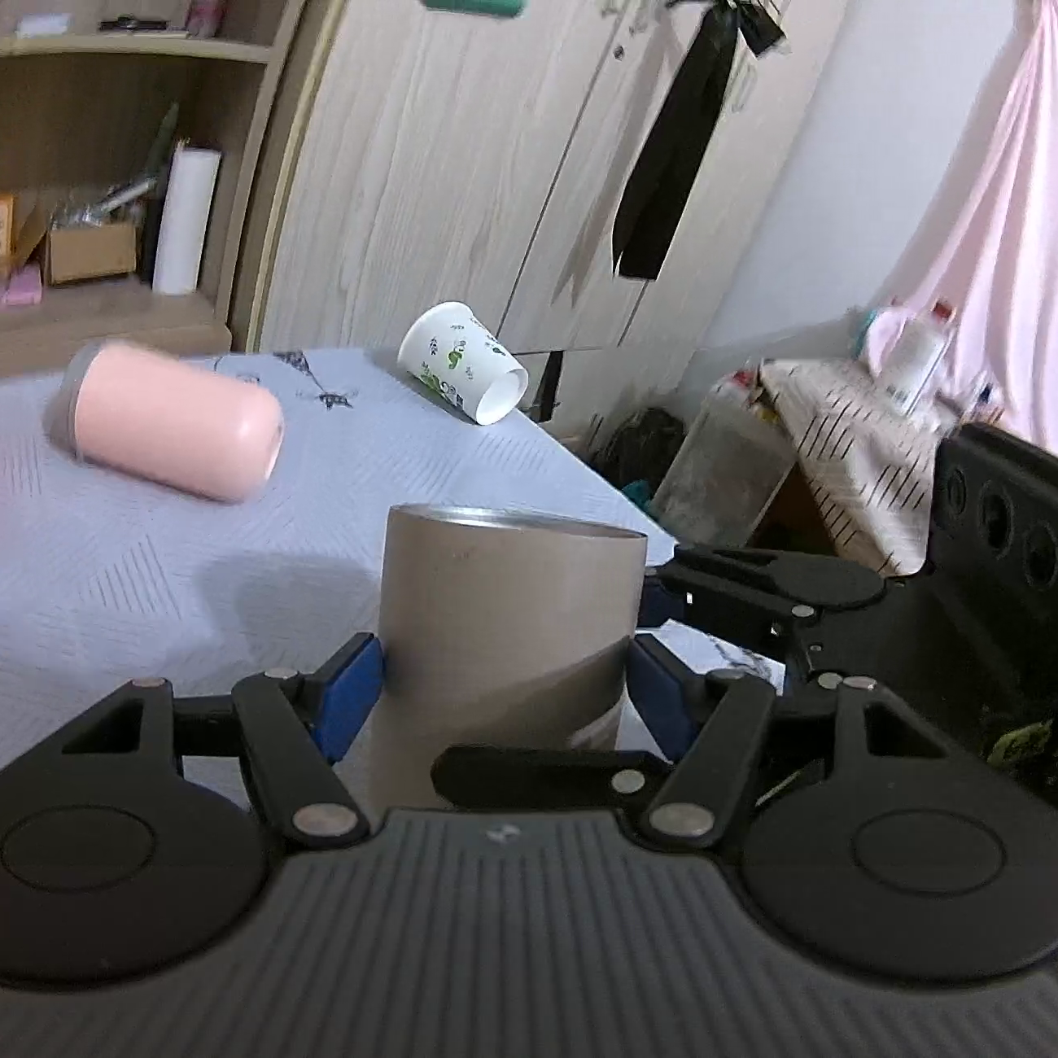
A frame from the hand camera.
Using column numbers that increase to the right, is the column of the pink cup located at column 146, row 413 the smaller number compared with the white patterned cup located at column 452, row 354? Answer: Yes.
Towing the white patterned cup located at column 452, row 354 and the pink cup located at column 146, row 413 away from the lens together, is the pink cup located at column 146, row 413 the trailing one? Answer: Yes.
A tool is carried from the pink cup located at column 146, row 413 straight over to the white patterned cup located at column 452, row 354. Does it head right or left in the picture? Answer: Right.
